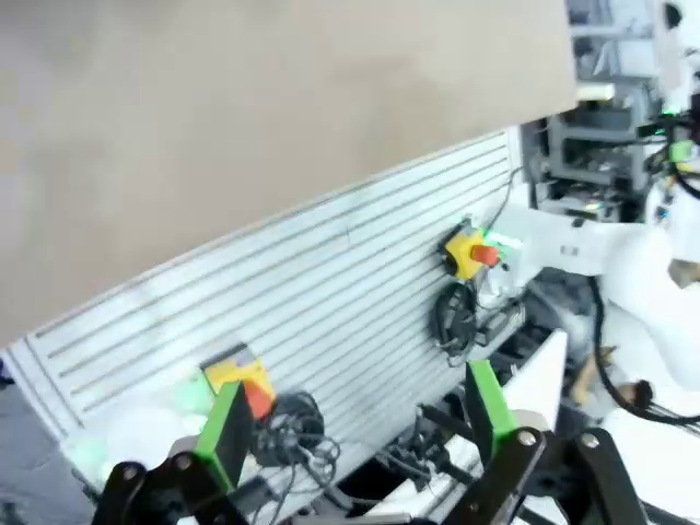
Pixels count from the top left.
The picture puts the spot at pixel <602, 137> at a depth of 198.7 cm.
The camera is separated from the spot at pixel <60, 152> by 24.9 cm.
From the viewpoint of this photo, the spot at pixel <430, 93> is 47.5 cm away.
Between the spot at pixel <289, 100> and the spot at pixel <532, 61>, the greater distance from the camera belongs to the spot at pixel <532, 61>.
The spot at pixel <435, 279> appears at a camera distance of 79.3 cm.
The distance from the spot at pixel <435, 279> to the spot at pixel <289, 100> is 52.2 cm.
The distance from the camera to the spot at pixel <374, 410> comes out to 77.6 cm.
